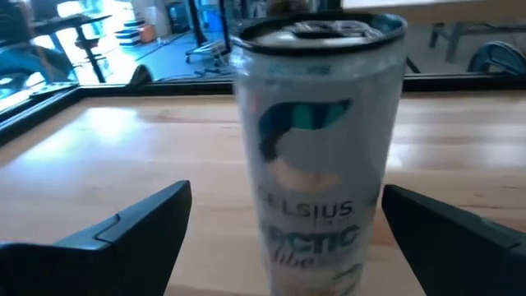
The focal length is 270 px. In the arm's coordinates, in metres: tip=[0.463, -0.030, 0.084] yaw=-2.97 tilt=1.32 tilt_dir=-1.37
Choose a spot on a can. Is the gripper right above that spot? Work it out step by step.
Can: pixel (318, 62)
Going straight down, the gripper lands: below the picture
Error right in the picture ≈ 0.009 m
Error up in the picture ≈ -0.011 m (measured parallel to the ground, though from here the point appears above the landing spot)
Picture right, in the arm's axes = (cos(yaw), sin(yaw)) = (cos(-2.97), sin(-2.97)) = (-0.985, -0.171)
Picture up, in the arm's axes = (-sin(yaw), cos(yaw)) = (0.171, -0.985)
Move = error right * picture right + error up * picture up = 0.009 * (-0.985, -0.171) + (-0.011) * (0.171, -0.985) = (-0.011, 0.009) m
Goal = tip + move = (0.463, -0.030) + (-0.011, 0.009) = (0.452, -0.021) m
Length of the move = sqrt((-0.011)^2 + 0.009^2) = 0.014 m
Lined up (within 0.02 m)? 0.014 < 0.02, so yes
